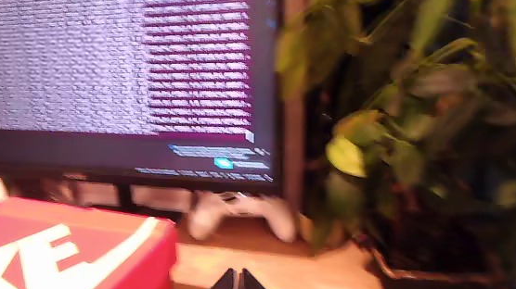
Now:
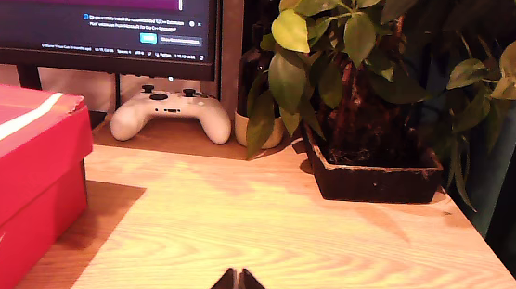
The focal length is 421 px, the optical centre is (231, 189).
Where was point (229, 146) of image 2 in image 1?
[295, 244]
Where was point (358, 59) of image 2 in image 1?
[407, 182]
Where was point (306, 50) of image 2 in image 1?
[359, 174]
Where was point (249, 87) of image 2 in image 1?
[311, 192]
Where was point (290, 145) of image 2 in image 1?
[353, 243]
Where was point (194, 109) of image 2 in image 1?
[262, 211]
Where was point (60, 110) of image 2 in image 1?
[156, 236]
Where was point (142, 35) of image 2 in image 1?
[217, 160]
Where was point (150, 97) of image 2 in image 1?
[223, 200]
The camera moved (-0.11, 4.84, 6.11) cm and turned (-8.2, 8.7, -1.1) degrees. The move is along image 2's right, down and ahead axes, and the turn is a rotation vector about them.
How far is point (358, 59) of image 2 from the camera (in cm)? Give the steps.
Same point in image 1: (407, 182)
Lens distortion: small
With the camera's turn undone = (407, 182) rotated by (8.2, -8.7, 1.1) degrees = (338, 126)
Parallax in y = 126 − 59 = 67 px
Pixels from centre = 126 − 189 = -63 px
Depth = (focal length × move down − pixels from centre × move ahead) / parallax = (421 × 4.84 − (-63) × 6.11) / 67 = (2037.64 − (-384.93)) / 67 = 2422.57 / 67 = 36.2 cm
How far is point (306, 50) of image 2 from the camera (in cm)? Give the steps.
Same point in image 1: (359, 174)
Lens distortion: small
With the camera's turn undone = (359, 174) rotated by (8.2, -8.7, 1.1) degrees = (294, 116)
Parallax in y = 116 − 50 = 66 px
Pixels from centre = 116 − 189 = -73 px
Depth = (focal length × move down − pixels from centre × move ahead) / parallax = (421 × 4.84 − (-73) × 6.11) / 66 = (2037.64 − (-446.03)) / 66 = 2483.67 / 66 = 37.6 cm
